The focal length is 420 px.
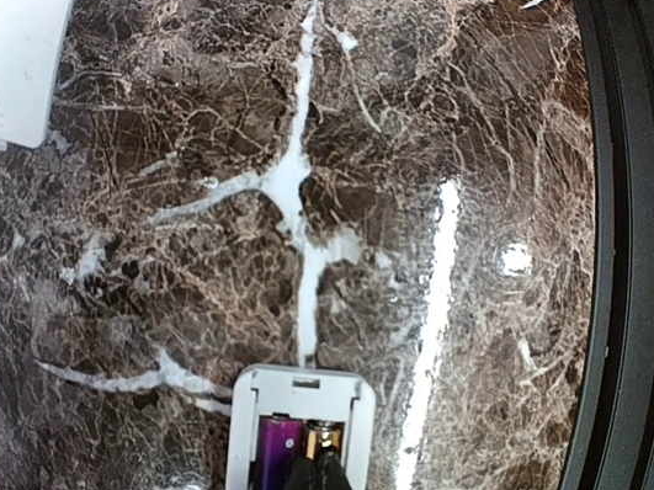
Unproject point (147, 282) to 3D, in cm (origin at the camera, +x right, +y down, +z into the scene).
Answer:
(-5.4, 1.1, 11.9)

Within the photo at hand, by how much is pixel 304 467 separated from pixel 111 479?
2.79 inches

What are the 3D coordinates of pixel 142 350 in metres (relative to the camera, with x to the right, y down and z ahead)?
(-0.055, 0.031, 0.115)

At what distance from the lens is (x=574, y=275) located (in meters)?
0.130

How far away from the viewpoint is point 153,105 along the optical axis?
12.9cm

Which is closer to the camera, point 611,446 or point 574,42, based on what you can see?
point 611,446

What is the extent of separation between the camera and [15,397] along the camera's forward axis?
0.107 m

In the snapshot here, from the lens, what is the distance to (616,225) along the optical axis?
0.444 ft

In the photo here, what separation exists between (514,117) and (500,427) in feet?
0.350

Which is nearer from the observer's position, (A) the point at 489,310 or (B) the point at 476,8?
(A) the point at 489,310

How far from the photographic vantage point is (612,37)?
0.502 ft

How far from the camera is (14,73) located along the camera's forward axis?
0.055m

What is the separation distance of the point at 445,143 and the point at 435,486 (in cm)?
11.1

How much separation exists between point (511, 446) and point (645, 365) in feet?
0.217

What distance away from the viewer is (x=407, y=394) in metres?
0.119

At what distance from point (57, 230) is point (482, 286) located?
138 mm

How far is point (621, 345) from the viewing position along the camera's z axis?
5.03 inches

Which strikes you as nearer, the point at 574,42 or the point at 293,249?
the point at 293,249

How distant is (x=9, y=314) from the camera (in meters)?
0.112

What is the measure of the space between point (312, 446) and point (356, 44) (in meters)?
0.128

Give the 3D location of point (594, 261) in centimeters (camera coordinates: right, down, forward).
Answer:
(9.6, 0.6, 13.2)
